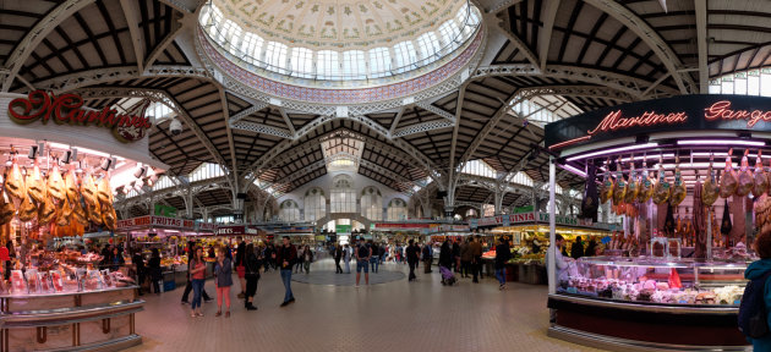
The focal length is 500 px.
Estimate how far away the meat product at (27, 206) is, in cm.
719.9
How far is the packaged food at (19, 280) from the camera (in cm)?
632.4
